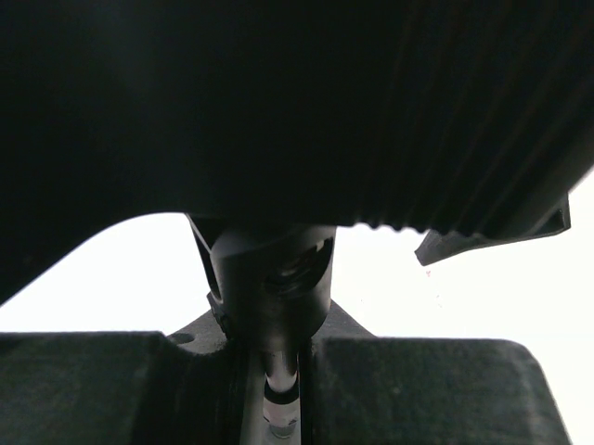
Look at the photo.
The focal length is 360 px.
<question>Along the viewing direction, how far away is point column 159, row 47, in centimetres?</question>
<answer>about 4.1 centimetres</answer>
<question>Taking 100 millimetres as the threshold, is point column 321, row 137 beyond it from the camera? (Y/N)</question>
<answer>N</answer>
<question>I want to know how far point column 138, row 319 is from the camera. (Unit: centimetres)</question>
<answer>about 33.0 centimetres</answer>
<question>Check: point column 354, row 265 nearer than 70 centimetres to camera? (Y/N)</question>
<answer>Y</answer>
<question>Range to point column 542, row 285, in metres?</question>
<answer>about 0.367 metres</answer>
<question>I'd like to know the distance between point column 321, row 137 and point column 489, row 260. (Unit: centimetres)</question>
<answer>about 38.8 centimetres</answer>
